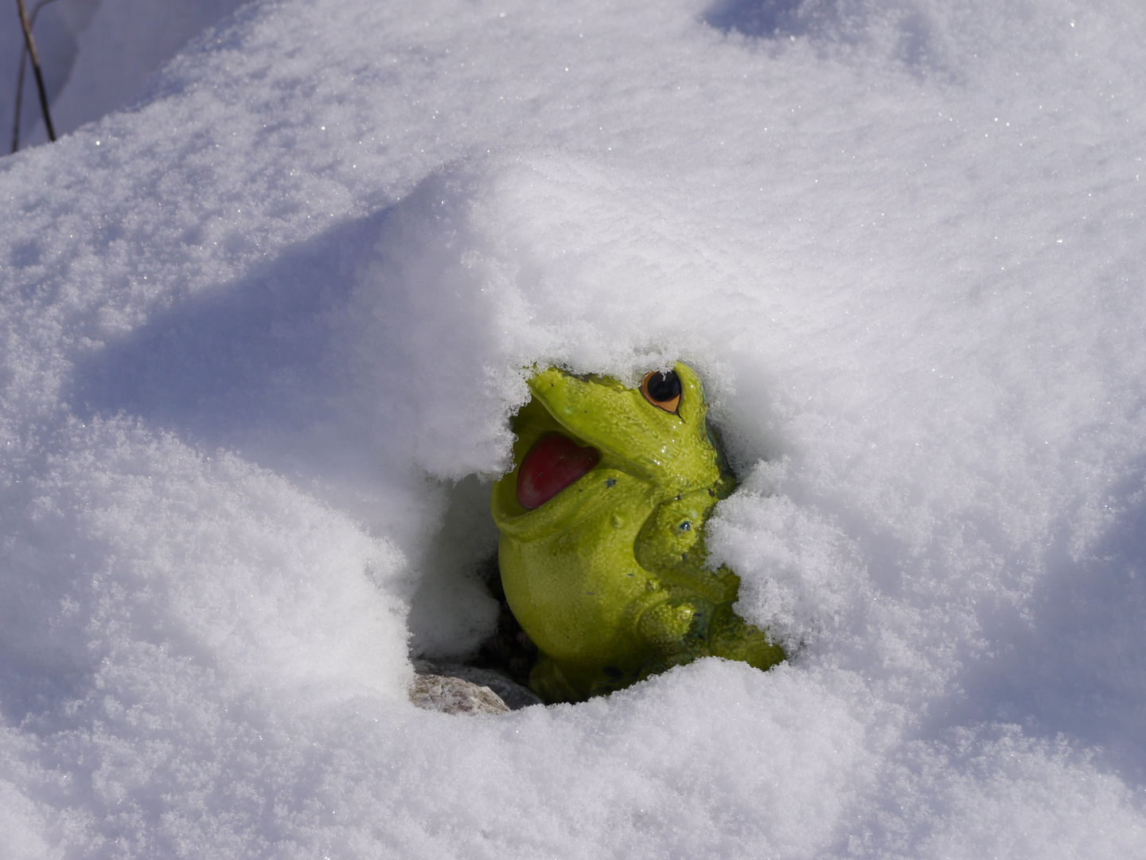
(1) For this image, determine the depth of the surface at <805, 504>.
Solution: 53.7 centimeters
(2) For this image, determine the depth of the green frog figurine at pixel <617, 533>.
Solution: 55.7 centimeters
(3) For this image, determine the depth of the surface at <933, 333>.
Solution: 56.4 centimeters
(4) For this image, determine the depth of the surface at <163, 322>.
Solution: 56.3 centimeters
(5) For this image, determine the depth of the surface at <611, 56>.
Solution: 68.5 centimeters
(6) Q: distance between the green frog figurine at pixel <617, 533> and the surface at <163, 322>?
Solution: 23.8 centimeters
